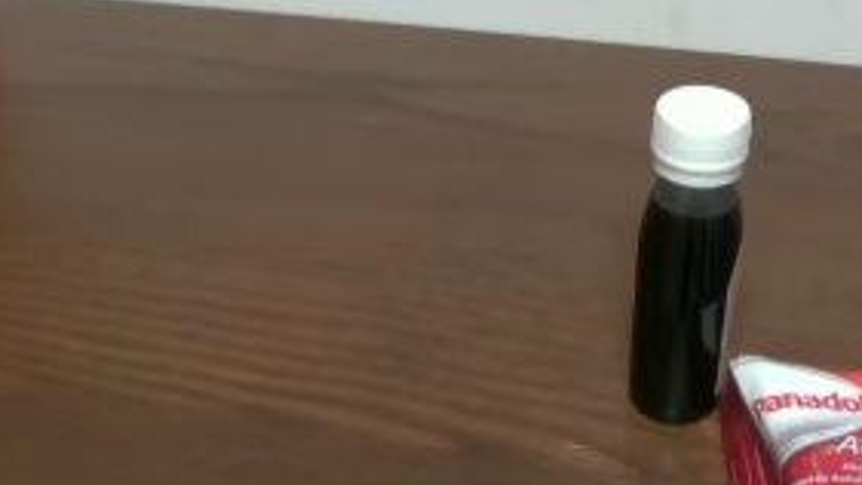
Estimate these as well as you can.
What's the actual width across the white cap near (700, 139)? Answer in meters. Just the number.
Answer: 0.029
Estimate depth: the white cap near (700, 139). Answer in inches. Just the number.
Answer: 11.7
